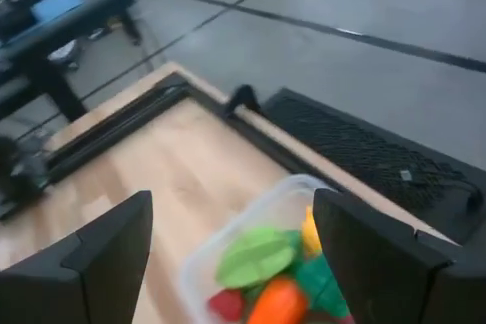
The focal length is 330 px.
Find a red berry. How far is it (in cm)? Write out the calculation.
Position in the image: (227, 303)
Edge pixels: (208, 305), (244, 305)
Apparent size = 244 − 208 = 36 px
True size ≈ 3.3 cm
Distance from the camera = focal length × true size / apparent size = 330 × 3.3 / 36 = 30.2 cm
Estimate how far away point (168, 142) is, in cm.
56.4
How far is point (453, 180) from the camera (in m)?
0.61
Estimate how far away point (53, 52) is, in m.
0.88
